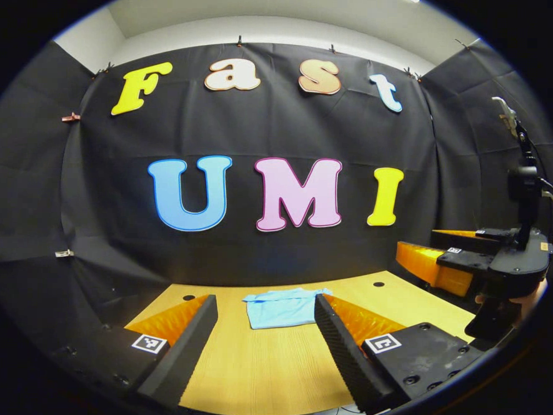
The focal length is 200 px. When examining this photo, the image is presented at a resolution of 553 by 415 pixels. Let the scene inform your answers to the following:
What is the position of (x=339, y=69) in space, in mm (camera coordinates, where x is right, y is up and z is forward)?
(331, 807, 763)

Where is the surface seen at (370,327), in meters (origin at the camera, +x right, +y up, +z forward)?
(0.052, -0.074, 0.083)

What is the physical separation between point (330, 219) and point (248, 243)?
0.353 metres

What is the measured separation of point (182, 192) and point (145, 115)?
0.448m

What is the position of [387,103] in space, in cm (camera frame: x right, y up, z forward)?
(56.3, 59.5, 77.6)

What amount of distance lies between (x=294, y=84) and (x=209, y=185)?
2.081 ft

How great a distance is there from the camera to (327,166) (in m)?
0.784

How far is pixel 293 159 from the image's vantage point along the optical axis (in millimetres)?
766

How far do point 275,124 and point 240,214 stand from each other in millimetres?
429

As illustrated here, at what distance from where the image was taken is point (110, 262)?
0.634m

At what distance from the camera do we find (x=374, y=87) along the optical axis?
30.73 inches

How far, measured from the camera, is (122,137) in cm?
64.0

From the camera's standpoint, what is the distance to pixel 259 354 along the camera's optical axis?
400 millimetres

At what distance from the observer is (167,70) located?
2.125 feet

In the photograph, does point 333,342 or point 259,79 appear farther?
point 259,79

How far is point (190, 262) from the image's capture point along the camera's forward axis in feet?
2.574

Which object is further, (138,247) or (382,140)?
(382,140)

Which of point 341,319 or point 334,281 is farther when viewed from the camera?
point 334,281

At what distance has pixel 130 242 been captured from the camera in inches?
27.25

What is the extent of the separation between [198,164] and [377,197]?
768 mm

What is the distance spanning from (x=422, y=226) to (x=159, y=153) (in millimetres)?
1295
